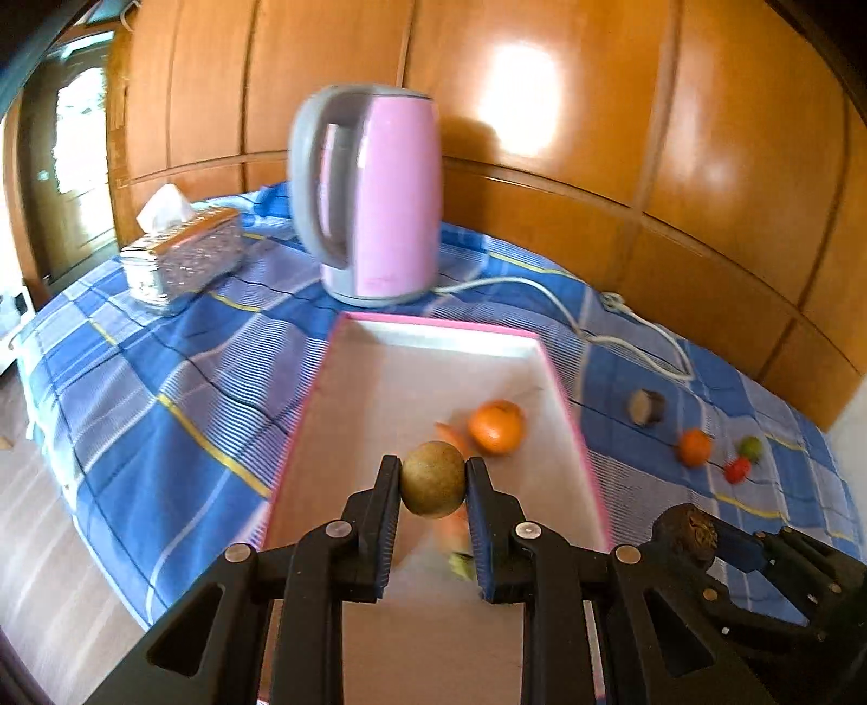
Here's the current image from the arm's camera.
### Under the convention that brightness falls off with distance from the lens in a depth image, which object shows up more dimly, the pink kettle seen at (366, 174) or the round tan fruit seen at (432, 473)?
the pink kettle

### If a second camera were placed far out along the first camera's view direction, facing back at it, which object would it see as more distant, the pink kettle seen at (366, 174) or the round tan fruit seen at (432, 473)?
the round tan fruit

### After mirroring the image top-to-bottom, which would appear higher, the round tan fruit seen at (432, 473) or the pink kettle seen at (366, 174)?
the round tan fruit

